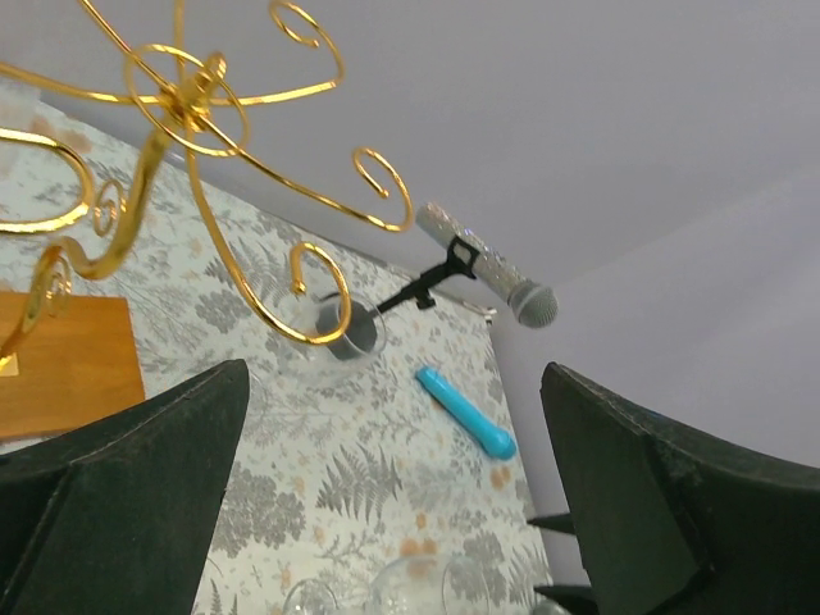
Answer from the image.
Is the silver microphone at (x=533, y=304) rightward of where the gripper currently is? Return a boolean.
true
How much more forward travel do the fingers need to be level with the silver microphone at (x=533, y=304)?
27.6 cm
